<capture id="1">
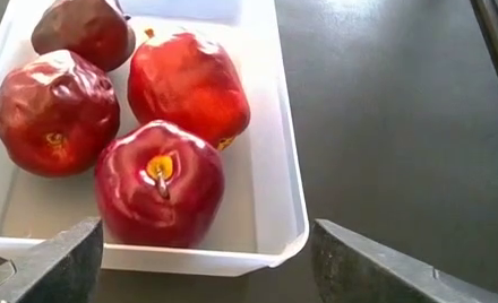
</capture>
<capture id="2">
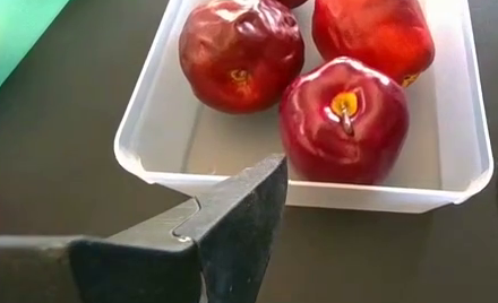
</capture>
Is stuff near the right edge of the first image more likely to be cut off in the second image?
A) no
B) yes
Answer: B) yes
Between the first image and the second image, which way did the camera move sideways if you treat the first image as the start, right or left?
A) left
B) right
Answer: A) left
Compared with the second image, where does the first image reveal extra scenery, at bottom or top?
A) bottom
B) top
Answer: B) top
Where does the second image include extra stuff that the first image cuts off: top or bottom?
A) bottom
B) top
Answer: A) bottom
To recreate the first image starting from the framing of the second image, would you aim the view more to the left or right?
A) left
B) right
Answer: B) right
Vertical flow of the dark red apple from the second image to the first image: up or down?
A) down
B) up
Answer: A) down
